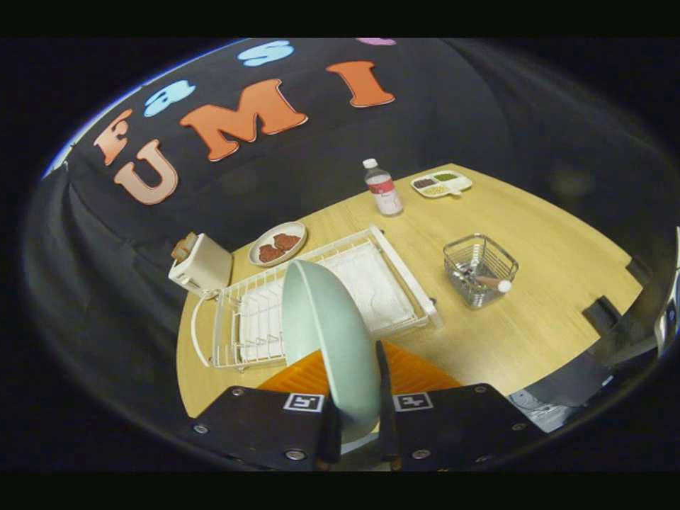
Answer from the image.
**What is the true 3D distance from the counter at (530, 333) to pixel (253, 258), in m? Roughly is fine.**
about 0.68 meters

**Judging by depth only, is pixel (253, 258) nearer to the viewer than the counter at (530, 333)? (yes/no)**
no

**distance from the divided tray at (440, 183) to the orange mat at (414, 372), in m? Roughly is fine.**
about 0.60 meters

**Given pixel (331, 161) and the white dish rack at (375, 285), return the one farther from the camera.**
pixel (331, 161)

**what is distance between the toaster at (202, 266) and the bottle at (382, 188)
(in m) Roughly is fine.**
about 0.51 meters

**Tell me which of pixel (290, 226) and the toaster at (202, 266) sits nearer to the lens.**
the toaster at (202, 266)

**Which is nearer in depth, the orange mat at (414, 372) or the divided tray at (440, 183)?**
the orange mat

